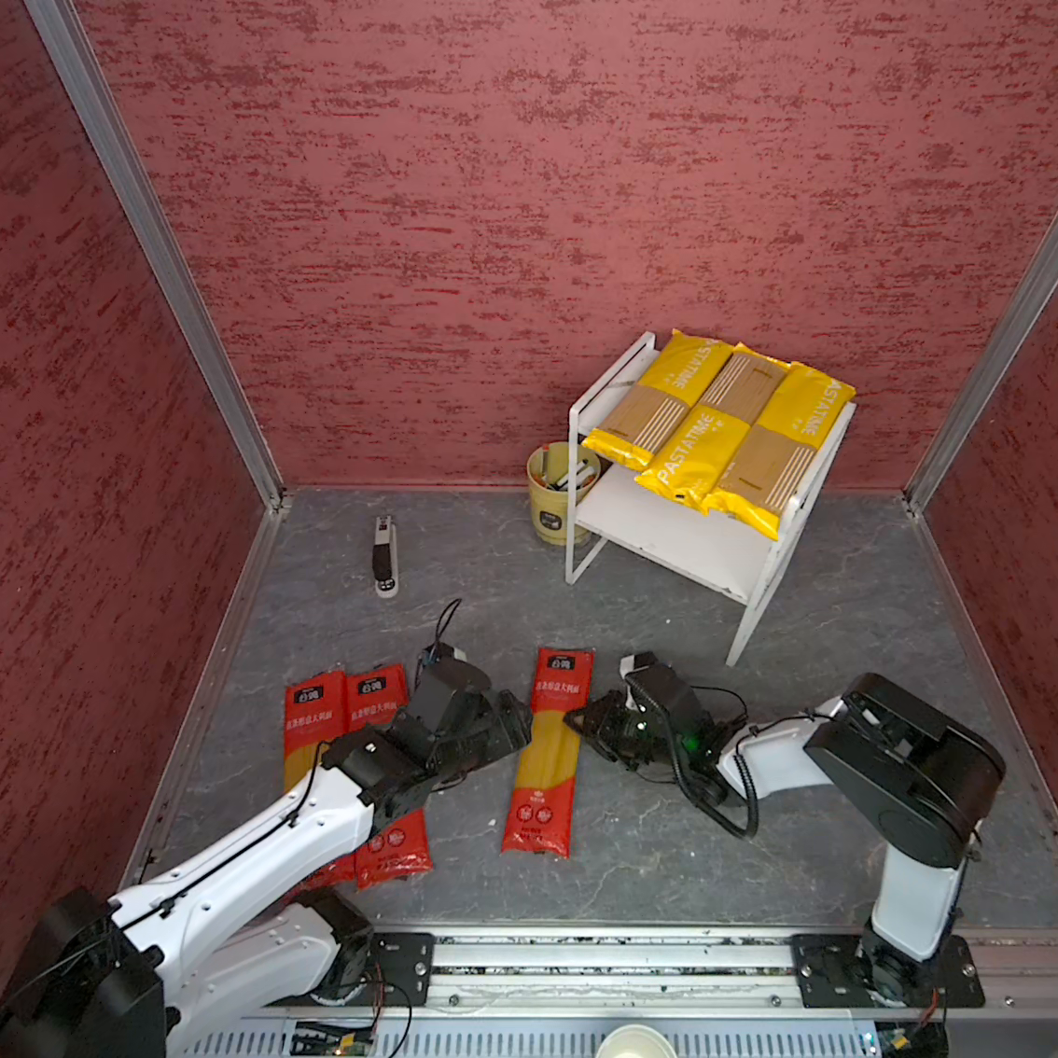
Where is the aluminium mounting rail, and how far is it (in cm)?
(533, 969), 76.7 cm
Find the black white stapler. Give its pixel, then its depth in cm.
(385, 534), 111.3 cm
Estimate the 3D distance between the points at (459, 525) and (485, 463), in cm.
12.8
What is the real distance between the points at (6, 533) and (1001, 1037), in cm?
117.2
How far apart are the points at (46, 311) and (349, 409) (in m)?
0.446
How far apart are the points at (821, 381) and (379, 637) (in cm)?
72.9
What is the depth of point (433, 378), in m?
1.073
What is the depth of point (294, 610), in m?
1.065
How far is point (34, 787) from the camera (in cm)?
71.4
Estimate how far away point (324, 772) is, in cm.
56.3
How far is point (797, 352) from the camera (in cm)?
104.0
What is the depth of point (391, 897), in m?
0.806
